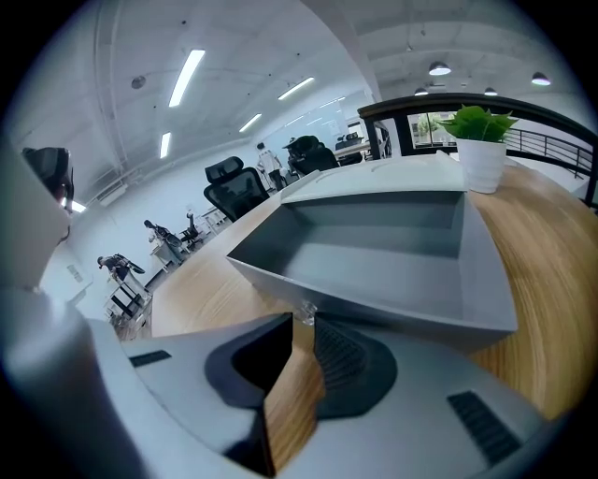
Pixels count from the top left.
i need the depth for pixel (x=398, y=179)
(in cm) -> 13.2 cm
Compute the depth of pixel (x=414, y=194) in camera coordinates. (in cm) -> 11.7 cm
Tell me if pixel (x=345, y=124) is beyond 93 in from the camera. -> yes
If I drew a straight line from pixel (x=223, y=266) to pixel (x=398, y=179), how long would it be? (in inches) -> 13.5 in
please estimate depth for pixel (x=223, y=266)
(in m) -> 0.285 m
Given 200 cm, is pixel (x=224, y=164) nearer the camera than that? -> yes
